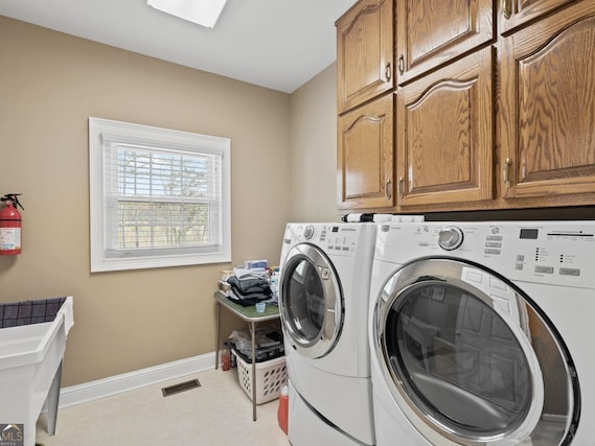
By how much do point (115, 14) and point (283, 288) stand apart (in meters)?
1.99

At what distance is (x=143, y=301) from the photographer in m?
2.23

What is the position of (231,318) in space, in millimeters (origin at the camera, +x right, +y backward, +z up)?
(-601, -2603, -863)

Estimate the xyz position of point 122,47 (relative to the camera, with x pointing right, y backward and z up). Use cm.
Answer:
(-131, -213, 131)

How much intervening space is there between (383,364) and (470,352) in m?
0.29

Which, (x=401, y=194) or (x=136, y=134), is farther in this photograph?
(x=136, y=134)

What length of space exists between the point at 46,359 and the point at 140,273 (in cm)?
93

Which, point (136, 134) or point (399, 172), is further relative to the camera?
point (136, 134)

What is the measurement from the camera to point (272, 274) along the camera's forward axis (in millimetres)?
2459

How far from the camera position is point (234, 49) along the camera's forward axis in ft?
7.06

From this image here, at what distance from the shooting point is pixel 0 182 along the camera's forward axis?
5.82ft

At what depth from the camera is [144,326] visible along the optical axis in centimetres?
223

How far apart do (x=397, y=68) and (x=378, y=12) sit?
36 cm

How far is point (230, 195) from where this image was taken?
8.49 feet

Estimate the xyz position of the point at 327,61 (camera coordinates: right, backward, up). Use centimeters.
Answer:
(24, -234, 131)

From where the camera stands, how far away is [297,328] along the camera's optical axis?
5.12ft

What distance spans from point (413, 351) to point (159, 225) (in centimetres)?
204

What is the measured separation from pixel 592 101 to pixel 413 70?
673mm

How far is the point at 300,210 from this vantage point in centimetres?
279

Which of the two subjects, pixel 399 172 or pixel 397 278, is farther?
pixel 399 172

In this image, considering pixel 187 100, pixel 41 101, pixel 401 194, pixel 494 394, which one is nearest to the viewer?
pixel 494 394

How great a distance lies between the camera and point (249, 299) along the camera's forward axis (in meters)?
2.10

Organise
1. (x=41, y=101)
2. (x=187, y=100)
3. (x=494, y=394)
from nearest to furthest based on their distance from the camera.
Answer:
(x=494, y=394), (x=41, y=101), (x=187, y=100)
